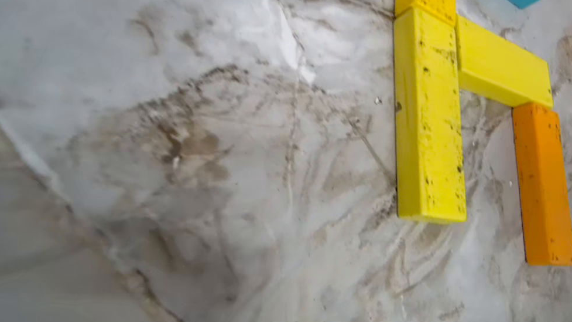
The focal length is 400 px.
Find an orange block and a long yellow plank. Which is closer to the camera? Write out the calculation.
Orange block: pixel (544, 199), depth: about 21.8 cm
Long yellow plank: pixel (427, 91), depth: about 17.3 cm
Depths: 17.3 < 21.8
Answer: long yellow plank
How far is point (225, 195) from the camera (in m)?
0.127
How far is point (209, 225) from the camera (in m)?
0.123
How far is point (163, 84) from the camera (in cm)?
12.2
